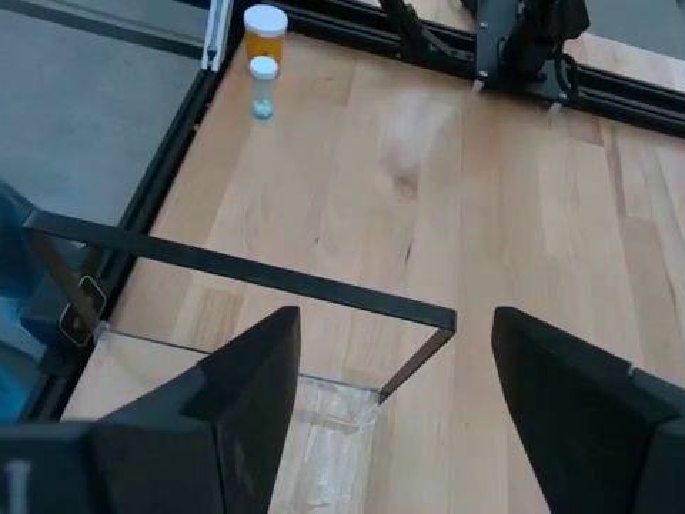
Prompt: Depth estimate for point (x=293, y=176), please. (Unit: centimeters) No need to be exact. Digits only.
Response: 47

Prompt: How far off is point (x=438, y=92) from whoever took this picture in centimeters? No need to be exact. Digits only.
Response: 58

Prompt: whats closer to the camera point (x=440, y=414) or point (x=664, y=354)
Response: point (x=440, y=414)

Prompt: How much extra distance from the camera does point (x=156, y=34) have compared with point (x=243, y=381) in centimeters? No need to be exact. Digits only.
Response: 154

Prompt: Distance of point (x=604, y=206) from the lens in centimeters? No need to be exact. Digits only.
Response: 53

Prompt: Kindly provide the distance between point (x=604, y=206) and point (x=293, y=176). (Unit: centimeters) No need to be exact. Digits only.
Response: 36

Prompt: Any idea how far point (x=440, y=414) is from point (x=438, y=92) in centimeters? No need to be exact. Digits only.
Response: 39

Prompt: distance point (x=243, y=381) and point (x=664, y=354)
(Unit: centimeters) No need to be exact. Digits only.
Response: 50

